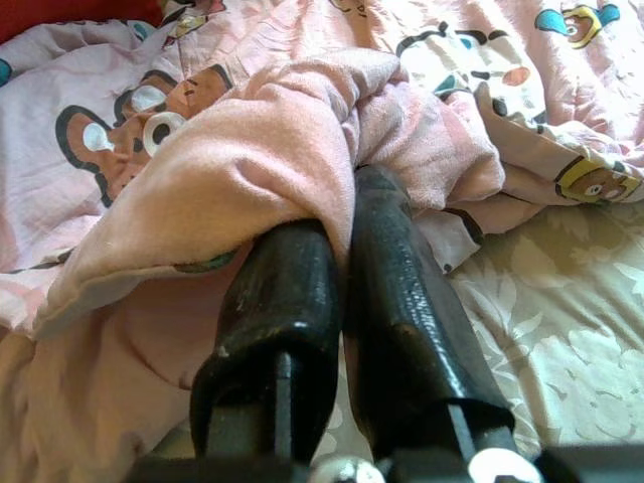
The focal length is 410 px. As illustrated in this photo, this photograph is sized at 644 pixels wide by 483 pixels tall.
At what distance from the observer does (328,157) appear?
69 mm

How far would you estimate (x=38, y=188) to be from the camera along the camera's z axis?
1.133 feet

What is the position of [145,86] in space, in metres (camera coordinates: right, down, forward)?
(-0.200, -0.176, 0.461)

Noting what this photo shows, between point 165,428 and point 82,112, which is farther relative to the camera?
point 82,112

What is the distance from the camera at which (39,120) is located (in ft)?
1.235

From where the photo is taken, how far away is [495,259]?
35.4 centimetres

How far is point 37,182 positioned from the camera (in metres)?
0.347

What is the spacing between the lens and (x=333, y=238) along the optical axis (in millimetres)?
64

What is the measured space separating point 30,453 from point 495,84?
1.709ft

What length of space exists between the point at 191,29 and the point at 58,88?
178mm

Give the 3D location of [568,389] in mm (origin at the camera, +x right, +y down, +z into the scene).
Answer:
(189, 115, 300)

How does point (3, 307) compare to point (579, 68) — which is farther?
point (579, 68)

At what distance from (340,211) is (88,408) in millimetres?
271

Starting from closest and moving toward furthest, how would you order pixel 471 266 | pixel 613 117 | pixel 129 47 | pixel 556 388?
pixel 556 388 < pixel 471 266 < pixel 613 117 < pixel 129 47

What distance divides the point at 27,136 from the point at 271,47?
0.272 metres

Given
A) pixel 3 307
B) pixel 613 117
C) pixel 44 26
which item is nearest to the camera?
pixel 3 307

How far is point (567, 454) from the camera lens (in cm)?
5.3

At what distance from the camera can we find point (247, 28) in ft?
1.640

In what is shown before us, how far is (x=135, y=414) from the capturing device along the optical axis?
0.834ft

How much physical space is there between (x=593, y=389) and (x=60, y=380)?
1.246ft

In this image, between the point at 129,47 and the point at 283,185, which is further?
the point at 129,47

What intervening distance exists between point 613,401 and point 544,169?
0.599 feet

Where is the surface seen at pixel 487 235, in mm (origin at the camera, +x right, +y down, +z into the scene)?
(154, -2, 363)
